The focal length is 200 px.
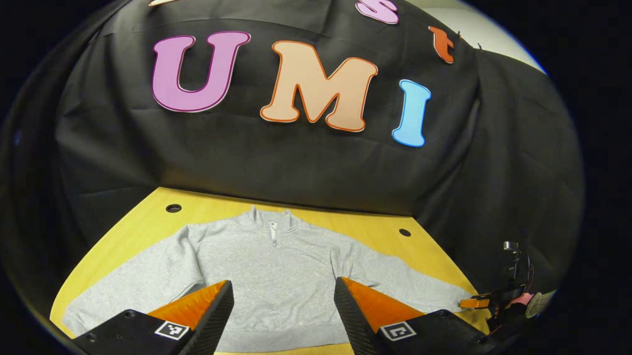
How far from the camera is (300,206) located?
72.8cm

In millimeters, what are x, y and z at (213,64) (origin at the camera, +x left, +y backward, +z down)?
(267, -430, -374)

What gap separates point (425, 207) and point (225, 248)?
87.1 centimetres

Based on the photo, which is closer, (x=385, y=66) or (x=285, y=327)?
(x=285, y=327)

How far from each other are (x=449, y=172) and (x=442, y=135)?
207mm

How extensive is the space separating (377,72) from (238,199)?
2.273ft

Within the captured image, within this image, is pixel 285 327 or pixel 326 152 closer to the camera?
pixel 285 327

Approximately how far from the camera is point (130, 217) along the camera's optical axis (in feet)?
1.286

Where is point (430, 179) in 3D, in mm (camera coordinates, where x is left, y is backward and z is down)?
(-501, -779, -5)

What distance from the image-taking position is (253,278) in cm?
36.0

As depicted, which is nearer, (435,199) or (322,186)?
(322,186)

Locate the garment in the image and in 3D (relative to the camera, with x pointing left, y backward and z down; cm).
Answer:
[274, 281], at (8.3, -37.0, 25.2)

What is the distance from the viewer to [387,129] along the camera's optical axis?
649 millimetres

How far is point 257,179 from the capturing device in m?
0.643

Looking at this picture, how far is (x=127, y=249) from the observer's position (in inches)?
11.22

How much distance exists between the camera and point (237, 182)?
635 mm

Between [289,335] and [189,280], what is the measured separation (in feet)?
0.732

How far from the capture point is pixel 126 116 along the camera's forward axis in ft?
1.349
